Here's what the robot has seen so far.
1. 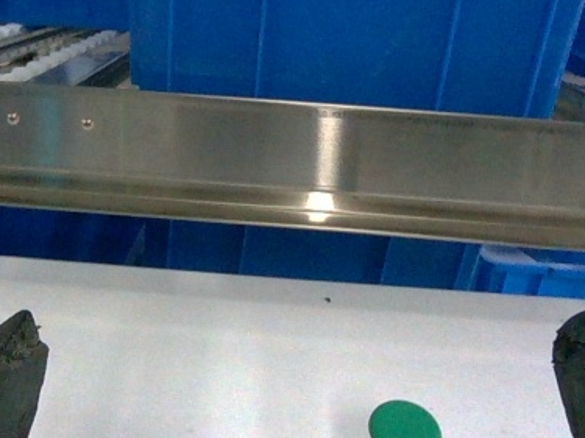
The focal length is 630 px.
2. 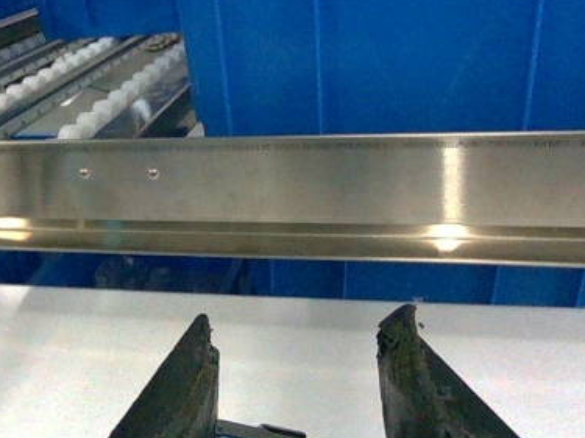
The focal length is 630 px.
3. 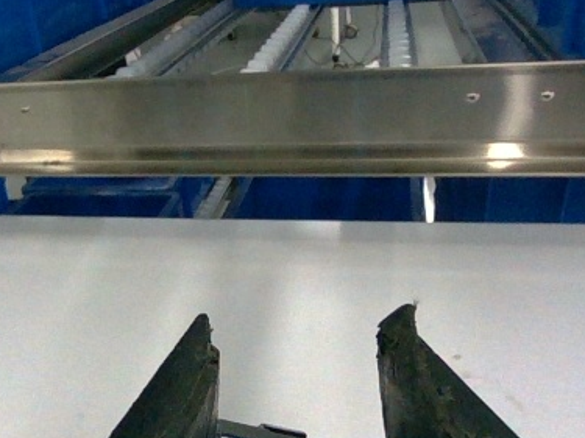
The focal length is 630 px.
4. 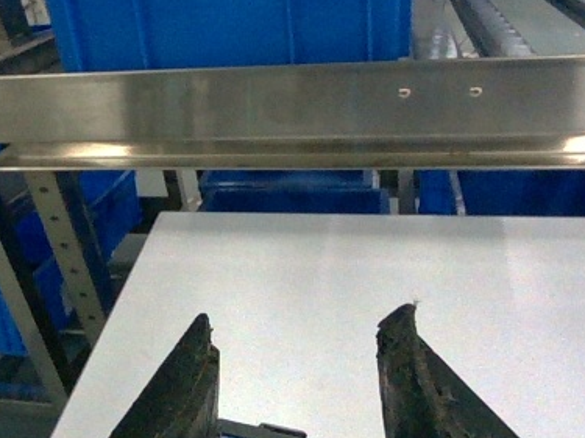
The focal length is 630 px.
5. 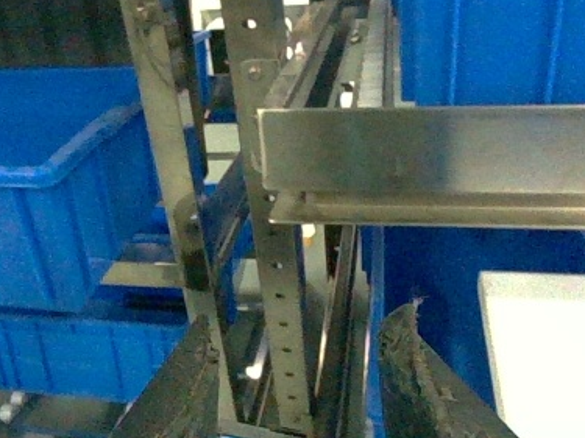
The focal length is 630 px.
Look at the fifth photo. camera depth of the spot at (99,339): 0.994 m
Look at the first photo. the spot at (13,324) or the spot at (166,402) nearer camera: the spot at (13,324)
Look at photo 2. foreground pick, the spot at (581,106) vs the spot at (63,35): the spot at (581,106)
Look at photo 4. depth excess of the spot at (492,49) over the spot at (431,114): 0.134 m
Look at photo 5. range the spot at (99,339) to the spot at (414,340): 0.977 m
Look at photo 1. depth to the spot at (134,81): 0.468 m
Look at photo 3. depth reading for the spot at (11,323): 0.558 m
